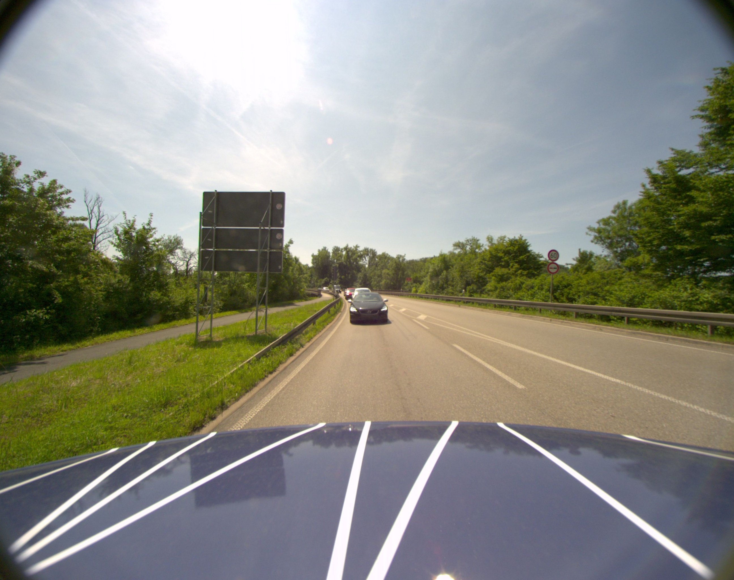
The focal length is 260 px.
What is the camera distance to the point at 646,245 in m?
10.3

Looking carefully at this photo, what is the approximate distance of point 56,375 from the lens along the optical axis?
6920 mm

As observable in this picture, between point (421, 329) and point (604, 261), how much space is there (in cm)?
3710

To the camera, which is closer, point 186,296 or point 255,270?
point 255,270

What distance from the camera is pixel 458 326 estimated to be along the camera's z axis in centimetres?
1090

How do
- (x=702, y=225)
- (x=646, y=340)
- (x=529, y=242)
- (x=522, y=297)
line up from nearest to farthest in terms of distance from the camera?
(x=646, y=340)
(x=702, y=225)
(x=522, y=297)
(x=529, y=242)

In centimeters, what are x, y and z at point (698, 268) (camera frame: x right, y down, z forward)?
(1164, -88, 908)

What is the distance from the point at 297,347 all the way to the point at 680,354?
30.4 feet

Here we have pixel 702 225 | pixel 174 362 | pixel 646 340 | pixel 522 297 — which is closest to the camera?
pixel 174 362

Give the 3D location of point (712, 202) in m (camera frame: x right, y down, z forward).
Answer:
(10.56, -2.77, 7.90)

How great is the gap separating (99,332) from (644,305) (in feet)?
73.1

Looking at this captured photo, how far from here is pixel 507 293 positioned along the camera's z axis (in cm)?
1899

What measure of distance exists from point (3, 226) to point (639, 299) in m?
23.0

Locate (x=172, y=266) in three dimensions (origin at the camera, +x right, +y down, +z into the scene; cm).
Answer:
(-1148, -153, 1510)

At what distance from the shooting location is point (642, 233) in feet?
34.9

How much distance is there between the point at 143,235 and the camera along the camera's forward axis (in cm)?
1379

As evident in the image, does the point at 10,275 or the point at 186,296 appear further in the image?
the point at 186,296

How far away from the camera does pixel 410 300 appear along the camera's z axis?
31713mm

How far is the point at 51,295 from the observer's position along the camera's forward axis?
30.8 feet

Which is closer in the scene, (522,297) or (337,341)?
(337,341)

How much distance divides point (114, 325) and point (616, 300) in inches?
895

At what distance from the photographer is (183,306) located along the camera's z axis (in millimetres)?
15248

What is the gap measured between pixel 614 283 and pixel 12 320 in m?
23.6
